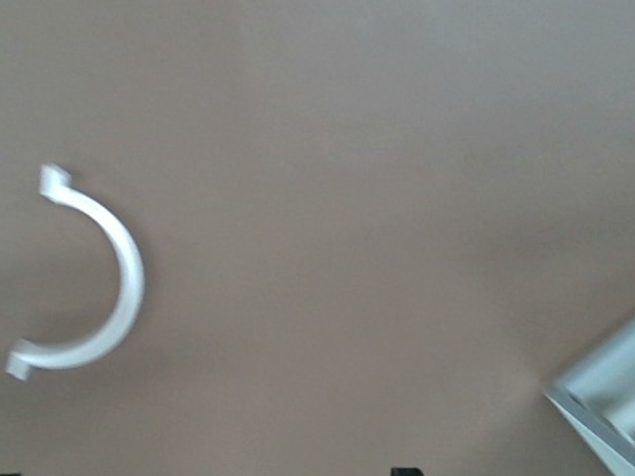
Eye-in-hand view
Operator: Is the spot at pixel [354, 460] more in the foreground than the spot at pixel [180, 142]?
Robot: nope
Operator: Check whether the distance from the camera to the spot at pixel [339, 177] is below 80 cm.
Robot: yep
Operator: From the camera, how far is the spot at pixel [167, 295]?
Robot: approximately 55.9 cm
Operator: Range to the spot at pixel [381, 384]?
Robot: approximately 60.9 cm
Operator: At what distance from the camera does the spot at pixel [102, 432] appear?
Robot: approximately 57.9 cm
